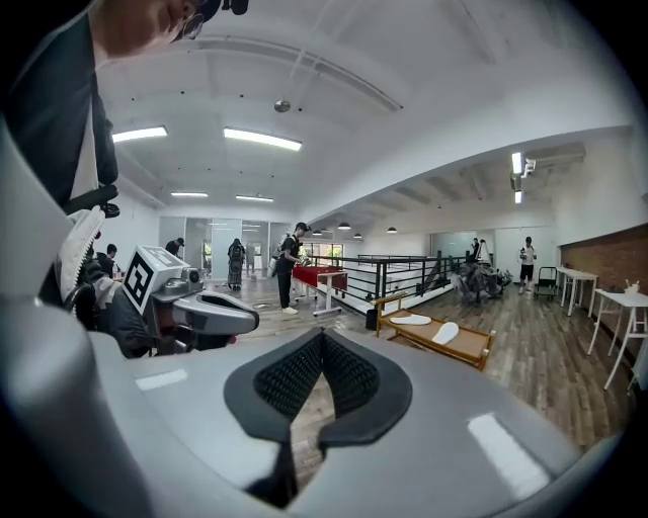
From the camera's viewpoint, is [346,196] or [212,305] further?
[346,196]

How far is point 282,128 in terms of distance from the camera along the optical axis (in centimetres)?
256.5

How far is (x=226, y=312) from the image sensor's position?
0.532 feet

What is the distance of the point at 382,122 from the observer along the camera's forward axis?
206.9 cm

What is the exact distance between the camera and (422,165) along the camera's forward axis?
1.575m

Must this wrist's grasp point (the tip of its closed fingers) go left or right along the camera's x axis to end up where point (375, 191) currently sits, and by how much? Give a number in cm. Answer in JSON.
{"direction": "right", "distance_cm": 84.3}

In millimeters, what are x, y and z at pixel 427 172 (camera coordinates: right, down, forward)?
(1279, -995, 1554)

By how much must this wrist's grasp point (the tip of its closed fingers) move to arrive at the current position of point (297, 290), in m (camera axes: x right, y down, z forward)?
(-0.725, 0.967, 3.828)

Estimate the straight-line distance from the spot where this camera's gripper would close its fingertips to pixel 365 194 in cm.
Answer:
280.2

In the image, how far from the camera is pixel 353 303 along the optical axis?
2.901 m

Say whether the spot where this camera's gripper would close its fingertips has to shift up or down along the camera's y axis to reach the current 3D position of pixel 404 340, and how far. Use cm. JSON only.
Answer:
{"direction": "down", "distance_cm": 62.5}

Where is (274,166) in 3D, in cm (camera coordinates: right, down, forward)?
(-148.8, -257.3, 408.2)

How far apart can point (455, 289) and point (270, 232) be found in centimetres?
665.5

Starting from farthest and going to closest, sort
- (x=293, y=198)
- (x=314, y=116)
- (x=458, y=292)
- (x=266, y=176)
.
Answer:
(x=293, y=198) > (x=266, y=176) > (x=458, y=292) > (x=314, y=116)

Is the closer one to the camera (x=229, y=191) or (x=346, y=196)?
(x=346, y=196)

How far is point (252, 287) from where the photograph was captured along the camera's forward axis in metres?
4.257

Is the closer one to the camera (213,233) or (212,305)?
(212,305)

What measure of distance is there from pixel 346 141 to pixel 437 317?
404.5 cm

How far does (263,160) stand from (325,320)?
430.2 centimetres

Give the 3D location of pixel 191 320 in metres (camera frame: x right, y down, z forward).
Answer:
(-0.162, 0.083, 0.142)

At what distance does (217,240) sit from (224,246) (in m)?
0.351

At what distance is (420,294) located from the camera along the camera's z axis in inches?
125.47

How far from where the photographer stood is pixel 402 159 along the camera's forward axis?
72.61 inches

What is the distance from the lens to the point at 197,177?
399.2cm

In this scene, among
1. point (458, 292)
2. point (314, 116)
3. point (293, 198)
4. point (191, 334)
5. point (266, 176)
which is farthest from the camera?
point (293, 198)

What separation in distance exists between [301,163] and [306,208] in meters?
1.691

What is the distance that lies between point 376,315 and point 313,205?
383.2 centimetres
